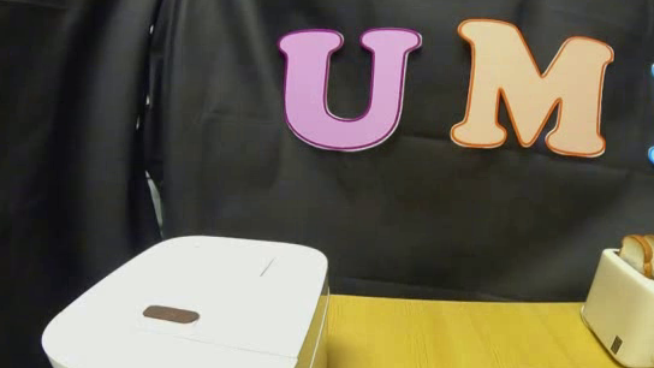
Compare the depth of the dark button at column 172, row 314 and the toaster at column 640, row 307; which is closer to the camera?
dark button
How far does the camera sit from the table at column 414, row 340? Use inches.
21.0
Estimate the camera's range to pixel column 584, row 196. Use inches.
25.5
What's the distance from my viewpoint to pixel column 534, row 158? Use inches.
26.2
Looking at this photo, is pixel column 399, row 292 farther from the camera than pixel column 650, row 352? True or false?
True.
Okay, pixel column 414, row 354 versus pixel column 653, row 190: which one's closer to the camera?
pixel column 414, row 354
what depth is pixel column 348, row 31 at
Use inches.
28.9
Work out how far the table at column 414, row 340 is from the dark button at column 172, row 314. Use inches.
15.7
